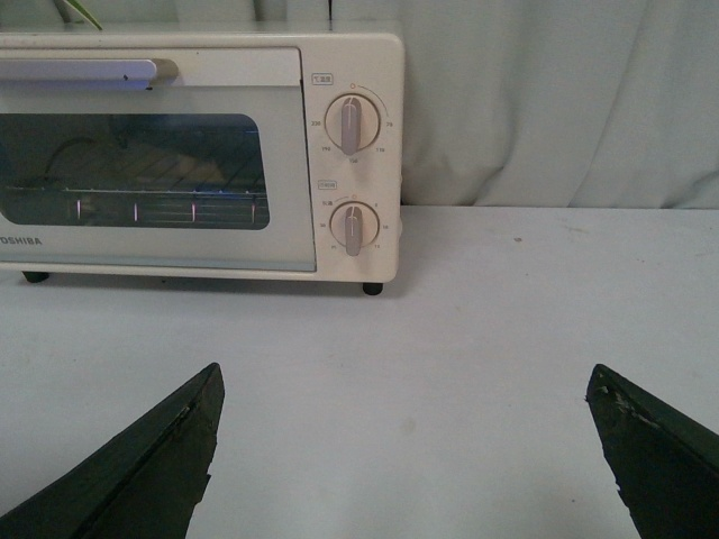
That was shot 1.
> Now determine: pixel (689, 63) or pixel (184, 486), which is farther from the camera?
pixel (689, 63)
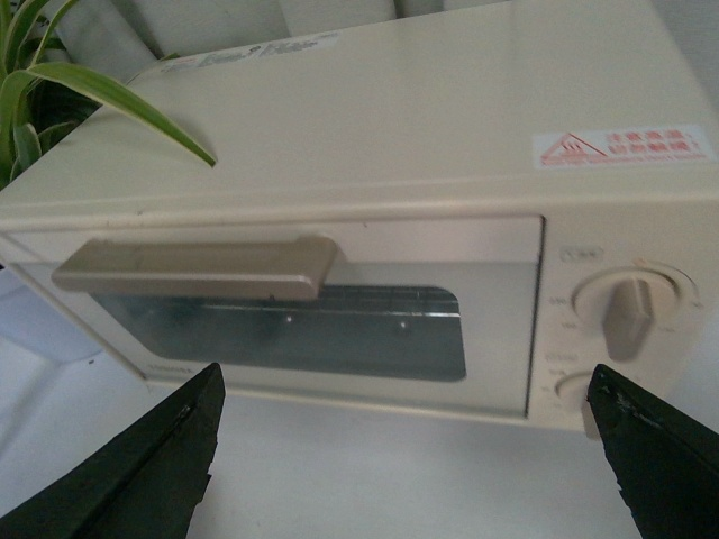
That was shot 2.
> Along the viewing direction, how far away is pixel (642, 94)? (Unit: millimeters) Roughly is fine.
182 mm
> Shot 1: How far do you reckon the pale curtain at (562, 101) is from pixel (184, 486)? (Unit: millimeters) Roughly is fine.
508 mm
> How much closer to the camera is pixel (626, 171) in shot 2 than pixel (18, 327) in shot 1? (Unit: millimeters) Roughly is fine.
208 mm
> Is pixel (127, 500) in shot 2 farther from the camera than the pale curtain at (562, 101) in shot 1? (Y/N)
N
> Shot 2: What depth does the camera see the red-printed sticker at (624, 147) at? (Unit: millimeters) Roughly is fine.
162 mm
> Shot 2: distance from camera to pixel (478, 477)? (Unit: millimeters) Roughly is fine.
289 mm
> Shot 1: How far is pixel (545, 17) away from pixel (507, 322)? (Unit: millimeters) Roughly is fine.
299 mm
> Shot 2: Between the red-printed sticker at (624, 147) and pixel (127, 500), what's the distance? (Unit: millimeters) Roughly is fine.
181 mm
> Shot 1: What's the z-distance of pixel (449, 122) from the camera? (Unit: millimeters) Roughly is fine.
494 mm
